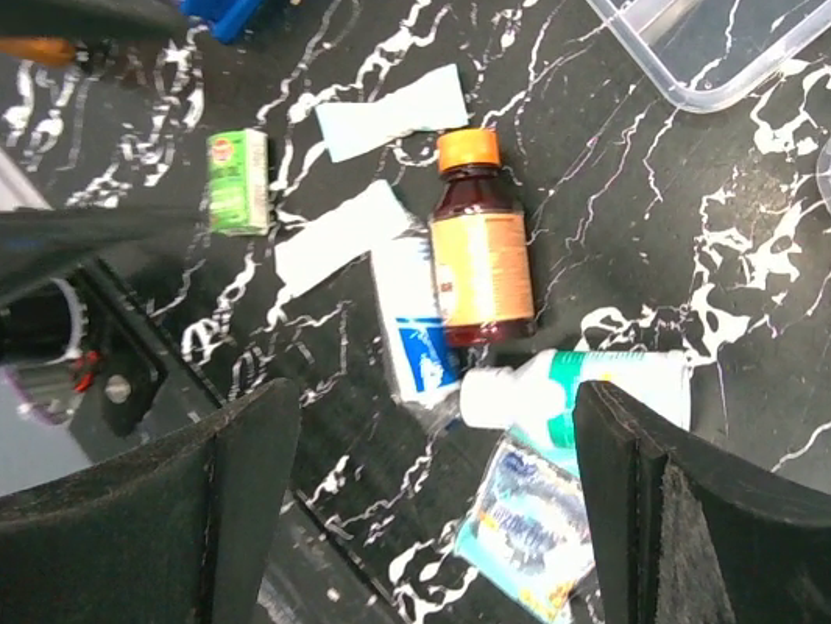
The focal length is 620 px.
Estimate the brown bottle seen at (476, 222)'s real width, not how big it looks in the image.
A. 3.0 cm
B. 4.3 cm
B.
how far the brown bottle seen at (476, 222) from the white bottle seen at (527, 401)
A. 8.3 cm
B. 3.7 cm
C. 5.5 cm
A.
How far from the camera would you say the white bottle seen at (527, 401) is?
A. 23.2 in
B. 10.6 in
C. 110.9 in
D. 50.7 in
B.
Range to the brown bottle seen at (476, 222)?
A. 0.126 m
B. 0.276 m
B.
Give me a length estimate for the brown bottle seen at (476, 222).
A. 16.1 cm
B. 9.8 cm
B.
